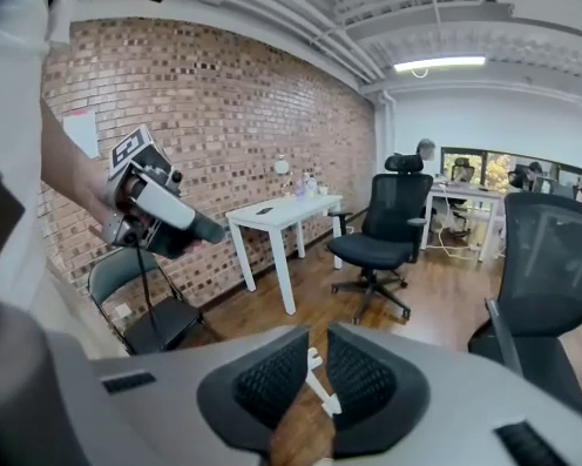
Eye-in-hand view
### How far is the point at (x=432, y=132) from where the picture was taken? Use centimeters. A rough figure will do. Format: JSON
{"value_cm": 254}

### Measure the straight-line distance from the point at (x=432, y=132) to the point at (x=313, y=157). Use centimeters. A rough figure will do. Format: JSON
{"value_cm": 274}

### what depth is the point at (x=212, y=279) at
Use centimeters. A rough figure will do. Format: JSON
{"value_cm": 145}

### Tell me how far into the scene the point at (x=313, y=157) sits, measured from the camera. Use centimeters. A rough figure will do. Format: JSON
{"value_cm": 208}

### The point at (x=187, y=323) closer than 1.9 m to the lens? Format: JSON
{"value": true}

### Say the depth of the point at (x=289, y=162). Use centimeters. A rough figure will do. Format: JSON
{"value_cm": 182}

